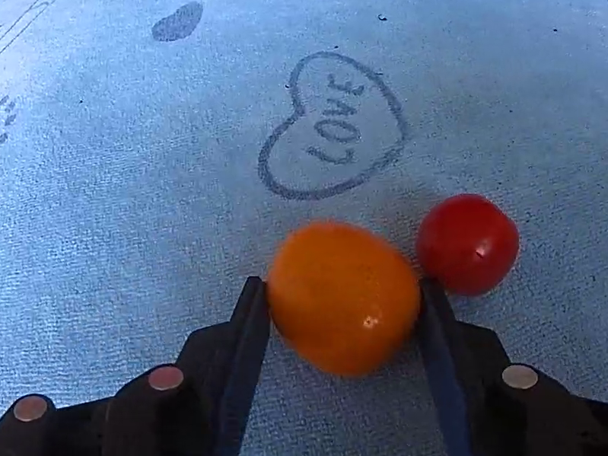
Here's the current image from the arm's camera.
Vertical direction of the orange fruit at 340,290 from the blue patterned cloth at 62,186 in the frame: down
Pushing the blue patterned cloth at 62,186 to the orange fruit at 340,290 moves it, in depth from the camera, closer
For the blue patterned cloth at 62,186 to get to the orange fruit at 340,290, it must be dragged across the image to the right.
